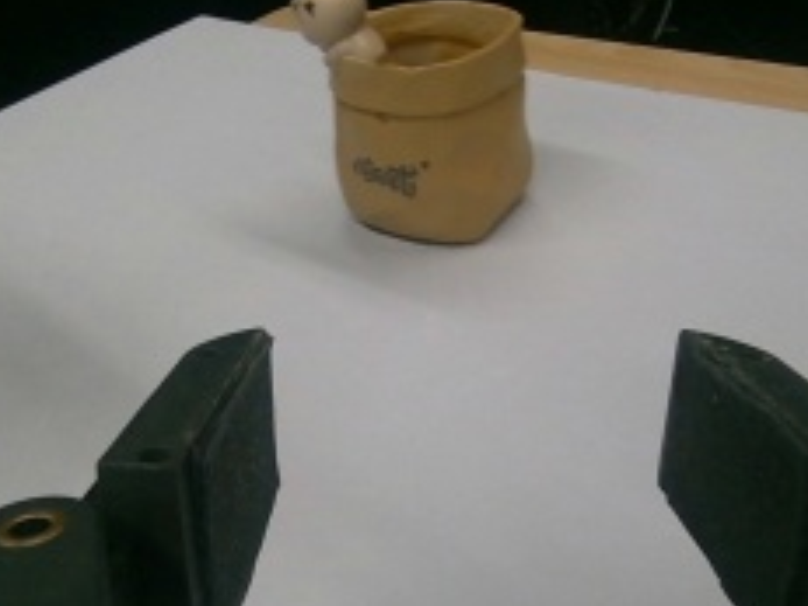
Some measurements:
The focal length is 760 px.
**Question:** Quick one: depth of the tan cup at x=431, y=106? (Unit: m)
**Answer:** ~0.276 m

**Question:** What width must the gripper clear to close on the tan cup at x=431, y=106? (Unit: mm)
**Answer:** ~73 mm

